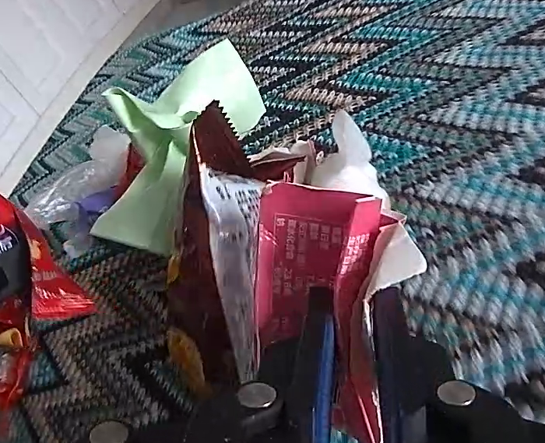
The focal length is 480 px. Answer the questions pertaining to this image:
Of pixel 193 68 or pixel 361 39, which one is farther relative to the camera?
pixel 361 39

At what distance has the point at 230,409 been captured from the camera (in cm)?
8.0

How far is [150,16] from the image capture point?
226.1cm

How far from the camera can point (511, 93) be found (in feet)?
0.612

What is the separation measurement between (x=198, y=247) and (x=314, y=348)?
62mm

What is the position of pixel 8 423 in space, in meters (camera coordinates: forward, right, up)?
(0.233, -0.158, -0.119)

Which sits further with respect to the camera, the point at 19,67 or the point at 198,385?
the point at 19,67

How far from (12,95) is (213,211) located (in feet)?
6.620

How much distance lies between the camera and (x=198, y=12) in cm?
191.0

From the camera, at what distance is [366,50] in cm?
25.9

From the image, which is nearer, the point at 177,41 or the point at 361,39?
the point at 361,39

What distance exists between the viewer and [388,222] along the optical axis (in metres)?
0.123

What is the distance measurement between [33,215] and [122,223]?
0.103 meters

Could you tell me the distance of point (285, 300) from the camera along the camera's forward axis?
0.412 ft

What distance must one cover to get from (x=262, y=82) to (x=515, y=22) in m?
0.156

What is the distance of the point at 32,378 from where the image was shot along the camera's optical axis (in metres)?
0.245

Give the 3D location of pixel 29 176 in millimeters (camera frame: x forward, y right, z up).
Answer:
(432, -243, 39)
